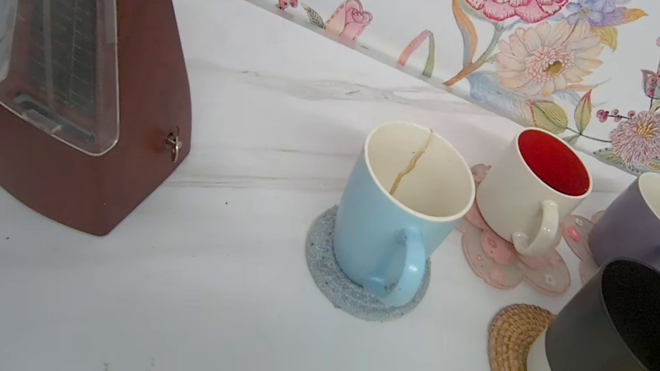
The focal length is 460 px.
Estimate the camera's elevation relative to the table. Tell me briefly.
The lens's height over the table is 304 millimeters.
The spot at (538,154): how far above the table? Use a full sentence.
Relative to the table, the height of the spot at (538,154) is 65 millimeters.
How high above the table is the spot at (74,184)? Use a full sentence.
Measured up from the table, the spot at (74,184) is at 38 millimeters.
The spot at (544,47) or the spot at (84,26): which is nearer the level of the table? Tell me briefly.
The one that's lower is the spot at (544,47).
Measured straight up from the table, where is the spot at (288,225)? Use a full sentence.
Measured up from the table, the spot at (288,225) is at 0 millimeters.
